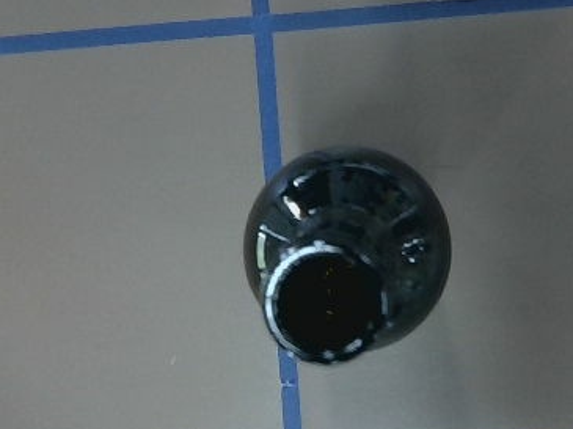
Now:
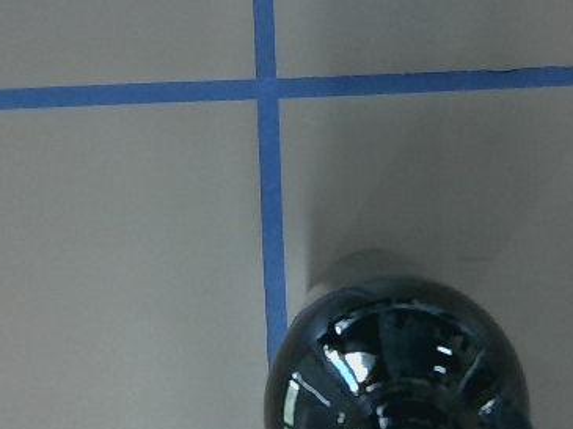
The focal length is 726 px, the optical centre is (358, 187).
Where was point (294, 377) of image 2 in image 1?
[261, 229]
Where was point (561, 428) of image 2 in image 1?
[527, 312]
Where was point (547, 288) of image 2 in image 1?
[512, 190]
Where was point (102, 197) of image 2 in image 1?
[126, 122]
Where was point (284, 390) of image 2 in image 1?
[255, 241]
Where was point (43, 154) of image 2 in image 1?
[75, 88]
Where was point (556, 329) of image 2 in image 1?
[521, 225]
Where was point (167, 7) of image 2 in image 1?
out of view
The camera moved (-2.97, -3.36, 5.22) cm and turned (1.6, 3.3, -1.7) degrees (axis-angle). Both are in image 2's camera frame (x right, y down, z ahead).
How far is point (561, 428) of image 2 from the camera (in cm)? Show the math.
Same point in image 1: (527, 312)
Lens distortion: small
With the camera's turn undone = (527, 312) rotated by (-1.6, -3.3, 1.7) degrees = (480, 336)
Shift in y = 336 − 428 = -92 px
Pixels from centre = 336 − 187 = 149 px
Depth = (focal length × move down − pixels from centre × move ahead) / shift = (726 × (-3.36) − 149 × 5.22) / (-92) = (-2439.36 − 777.78) / (-92) = -3217.14 / (-92) = 35.0 cm
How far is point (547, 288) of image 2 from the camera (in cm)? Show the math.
Same point in image 1: (512, 190)
Lens distortion: small
With the camera's turn undone = (512, 190) rotated by (-1.6, -3.3, 1.7) degrees = (468, 214)
Shift in x = 468 − 547 = -79 px
Pixels from centre = 468 − 358 = 110 px
Depth = (focal length × move right − pixels from centre × move ahead) / shift = (726 × (-2.97) − 110 × 5.22) / (-79) = (-2156.22 − 574.2) / (-79) = -2730.42 / (-79) = 34.6 cm
